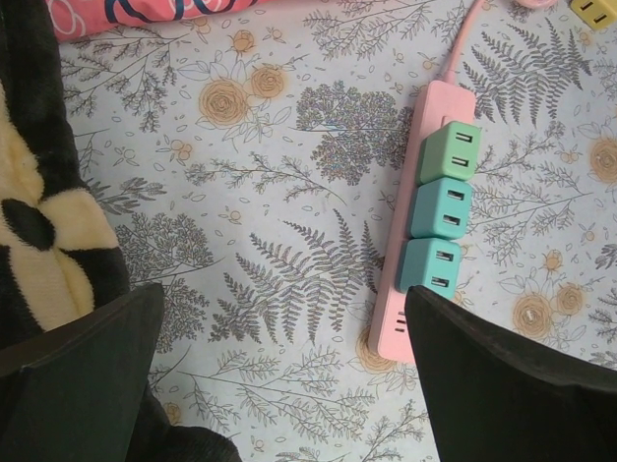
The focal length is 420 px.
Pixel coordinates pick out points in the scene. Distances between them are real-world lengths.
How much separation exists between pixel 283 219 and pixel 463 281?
16.6 centimetres

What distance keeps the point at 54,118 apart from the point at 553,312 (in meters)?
0.42

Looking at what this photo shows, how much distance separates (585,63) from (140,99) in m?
0.42

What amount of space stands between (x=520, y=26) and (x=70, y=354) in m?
0.47

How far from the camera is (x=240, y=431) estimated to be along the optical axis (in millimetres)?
320

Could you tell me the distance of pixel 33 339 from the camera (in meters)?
0.09

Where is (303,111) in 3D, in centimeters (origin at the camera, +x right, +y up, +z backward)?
(-0.5, 10.0, -35.5)

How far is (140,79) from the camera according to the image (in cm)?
33.0

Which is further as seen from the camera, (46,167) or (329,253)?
(329,253)

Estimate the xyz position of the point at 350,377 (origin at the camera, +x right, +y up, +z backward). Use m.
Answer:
(0.034, -0.119, -0.342)

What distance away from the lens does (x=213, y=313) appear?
1.065 feet

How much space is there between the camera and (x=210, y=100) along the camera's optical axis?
1.115ft

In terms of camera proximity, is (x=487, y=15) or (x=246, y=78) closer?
(x=246, y=78)

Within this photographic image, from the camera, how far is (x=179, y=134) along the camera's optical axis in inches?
13.07

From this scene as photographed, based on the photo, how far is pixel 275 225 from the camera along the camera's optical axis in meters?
0.34

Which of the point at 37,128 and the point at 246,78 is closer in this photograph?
the point at 37,128

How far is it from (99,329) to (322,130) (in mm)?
288

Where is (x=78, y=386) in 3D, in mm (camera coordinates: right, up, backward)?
(-49, -33, -87)

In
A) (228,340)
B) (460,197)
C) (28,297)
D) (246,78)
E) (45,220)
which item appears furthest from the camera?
(246,78)

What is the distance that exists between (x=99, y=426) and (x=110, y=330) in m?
0.02

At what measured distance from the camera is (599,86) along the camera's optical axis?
1.383 feet

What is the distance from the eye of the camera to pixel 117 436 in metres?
0.11

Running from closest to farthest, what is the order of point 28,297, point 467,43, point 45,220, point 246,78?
point 28,297, point 45,220, point 246,78, point 467,43
